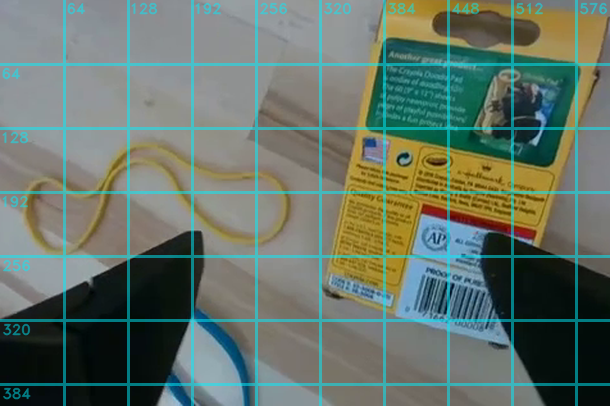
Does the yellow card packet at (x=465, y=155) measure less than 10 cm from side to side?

yes

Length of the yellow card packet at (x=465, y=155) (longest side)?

11.3 cm

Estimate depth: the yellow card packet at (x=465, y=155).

14.0 cm

